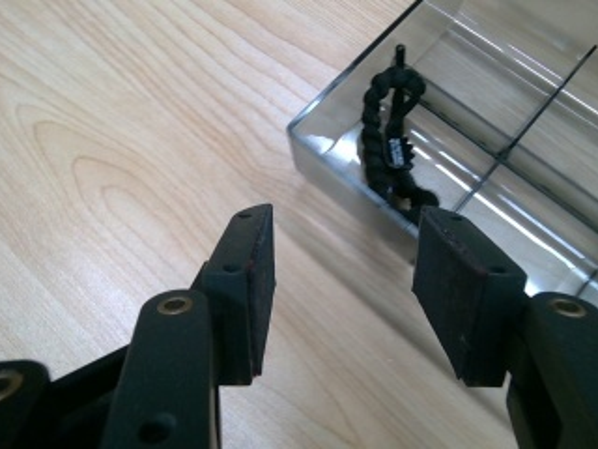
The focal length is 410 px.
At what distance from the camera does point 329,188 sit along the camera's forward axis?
0.18 metres

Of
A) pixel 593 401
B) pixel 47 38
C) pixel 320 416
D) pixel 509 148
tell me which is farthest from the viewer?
pixel 47 38

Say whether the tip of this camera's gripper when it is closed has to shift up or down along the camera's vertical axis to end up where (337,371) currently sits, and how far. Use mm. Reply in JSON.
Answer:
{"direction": "down", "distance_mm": 51}

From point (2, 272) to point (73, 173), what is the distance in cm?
5.2

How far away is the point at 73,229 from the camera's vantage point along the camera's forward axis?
0.18 m

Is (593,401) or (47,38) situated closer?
(593,401)

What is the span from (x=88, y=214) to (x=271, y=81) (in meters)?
0.10

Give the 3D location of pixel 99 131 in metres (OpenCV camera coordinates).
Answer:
(-0.094, -0.044, 0.196)

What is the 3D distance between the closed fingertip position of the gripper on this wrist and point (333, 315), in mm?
60

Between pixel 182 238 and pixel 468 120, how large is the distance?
0.14m

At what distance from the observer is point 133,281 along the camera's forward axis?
0.17m

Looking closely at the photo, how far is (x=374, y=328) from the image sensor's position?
161mm

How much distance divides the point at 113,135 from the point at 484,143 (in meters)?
0.17

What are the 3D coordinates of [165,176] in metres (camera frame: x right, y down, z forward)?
(-0.060, -0.022, 0.186)

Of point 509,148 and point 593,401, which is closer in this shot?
point 593,401

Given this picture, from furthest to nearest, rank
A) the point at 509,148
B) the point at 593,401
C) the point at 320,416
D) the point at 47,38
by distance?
the point at 47,38, the point at 509,148, the point at 320,416, the point at 593,401

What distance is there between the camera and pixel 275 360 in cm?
16.1

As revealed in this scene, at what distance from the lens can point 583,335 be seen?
6.0cm

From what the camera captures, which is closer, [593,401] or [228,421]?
[593,401]

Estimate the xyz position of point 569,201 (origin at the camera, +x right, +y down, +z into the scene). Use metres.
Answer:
(0.116, -0.010, 0.170)

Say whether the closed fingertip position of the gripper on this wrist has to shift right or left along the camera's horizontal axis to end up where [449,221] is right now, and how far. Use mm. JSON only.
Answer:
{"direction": "right", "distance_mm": 21}

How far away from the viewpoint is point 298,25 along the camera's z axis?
8.08 inches

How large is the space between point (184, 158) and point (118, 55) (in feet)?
0.23

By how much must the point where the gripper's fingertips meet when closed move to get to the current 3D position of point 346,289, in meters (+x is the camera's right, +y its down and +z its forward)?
(0.007, 0.020, 0.054)

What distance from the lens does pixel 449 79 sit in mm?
190

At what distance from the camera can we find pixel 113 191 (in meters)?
0.19

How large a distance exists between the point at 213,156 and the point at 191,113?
2.6 cm
